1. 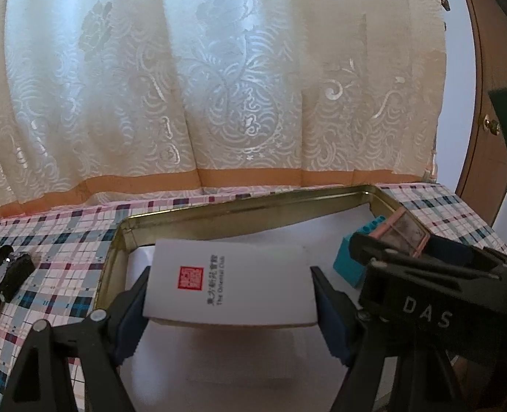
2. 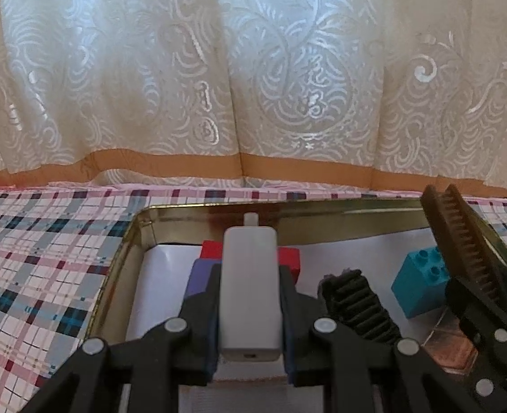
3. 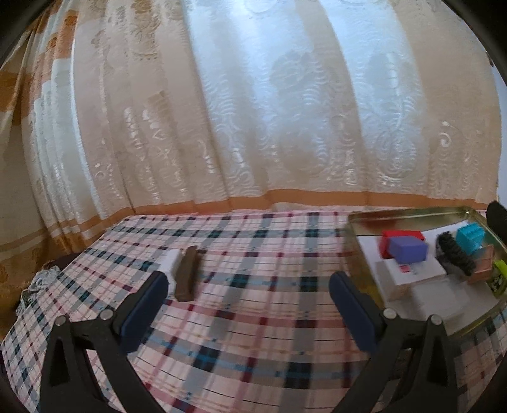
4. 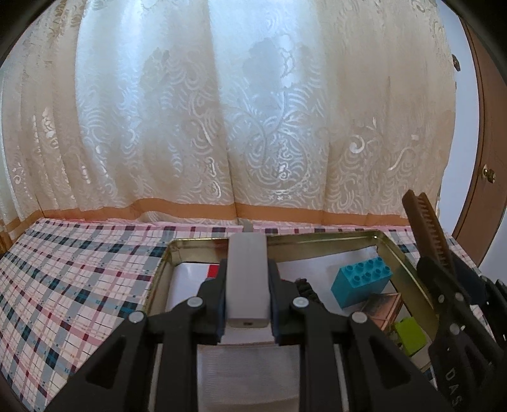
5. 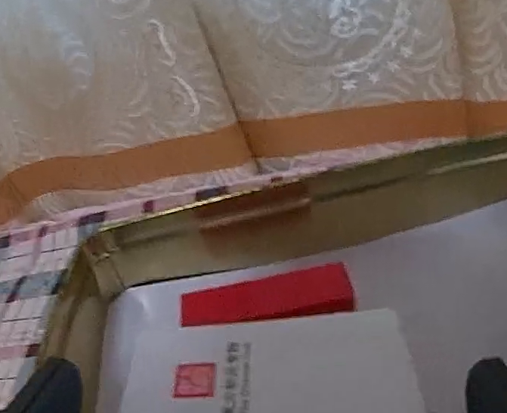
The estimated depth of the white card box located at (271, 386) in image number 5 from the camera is 107 mm.
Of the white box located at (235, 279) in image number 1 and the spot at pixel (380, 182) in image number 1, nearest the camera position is the white box located at (235, 279) in image number 1.
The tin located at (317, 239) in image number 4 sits 237 mm from the camera.
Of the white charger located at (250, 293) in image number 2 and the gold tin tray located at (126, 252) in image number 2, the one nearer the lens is the white charger.
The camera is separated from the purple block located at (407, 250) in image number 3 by 146 mm.
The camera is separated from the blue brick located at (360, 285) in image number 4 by 164 mm.
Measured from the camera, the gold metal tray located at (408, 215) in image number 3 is 214 mm away.
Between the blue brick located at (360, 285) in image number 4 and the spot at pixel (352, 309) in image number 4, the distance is 38 mm.
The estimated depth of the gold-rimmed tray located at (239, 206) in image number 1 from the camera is 222 mm.
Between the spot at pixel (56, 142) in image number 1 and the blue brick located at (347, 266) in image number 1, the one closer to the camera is the blue brick located at (347, 266) in image number 1.
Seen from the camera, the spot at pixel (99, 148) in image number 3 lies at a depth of 400 mm.
